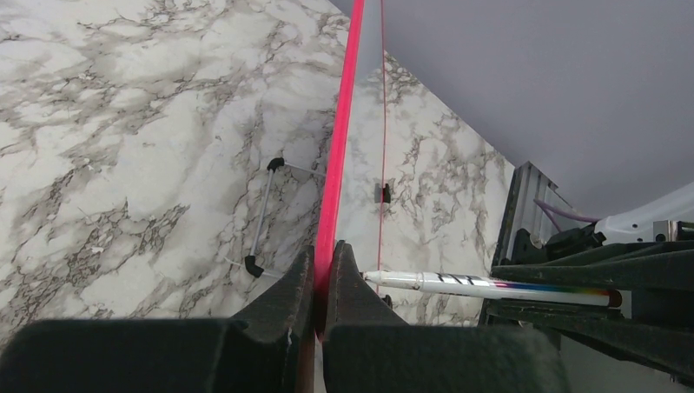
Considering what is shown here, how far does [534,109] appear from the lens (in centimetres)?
75.2

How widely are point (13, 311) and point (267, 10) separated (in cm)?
55.4

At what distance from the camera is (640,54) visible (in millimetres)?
627

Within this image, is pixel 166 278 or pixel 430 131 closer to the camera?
pixel 166 278

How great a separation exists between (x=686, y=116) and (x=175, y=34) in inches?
32.88

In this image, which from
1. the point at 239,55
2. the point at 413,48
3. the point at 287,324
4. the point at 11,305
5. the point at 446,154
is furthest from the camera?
the point at 413,48

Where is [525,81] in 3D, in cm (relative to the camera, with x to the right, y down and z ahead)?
(34.5, -22.2, 72.8)

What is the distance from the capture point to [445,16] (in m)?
0.722

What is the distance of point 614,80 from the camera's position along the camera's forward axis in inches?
26.18

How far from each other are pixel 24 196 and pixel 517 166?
2.759ft

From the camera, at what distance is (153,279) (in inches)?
13.23

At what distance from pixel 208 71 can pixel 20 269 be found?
314 millimetres

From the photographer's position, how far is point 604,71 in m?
0.664

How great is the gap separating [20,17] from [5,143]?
16.7 centimetres

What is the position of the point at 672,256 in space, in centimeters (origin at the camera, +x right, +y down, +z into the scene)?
(13.0, 2.4, 14.9)

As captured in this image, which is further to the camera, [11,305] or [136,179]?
[136,179]

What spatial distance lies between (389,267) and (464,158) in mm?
329

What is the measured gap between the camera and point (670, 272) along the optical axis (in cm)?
14.8

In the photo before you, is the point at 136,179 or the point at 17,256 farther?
the point at 136,179

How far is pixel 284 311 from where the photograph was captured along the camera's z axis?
0.080 meters

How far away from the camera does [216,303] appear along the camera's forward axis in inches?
13.88

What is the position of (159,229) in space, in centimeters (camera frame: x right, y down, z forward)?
(-18.2, 3.3, 36.1)

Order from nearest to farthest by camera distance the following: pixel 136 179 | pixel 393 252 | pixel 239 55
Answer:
pixel 136 179
pixel 393 252
pixel 239 55
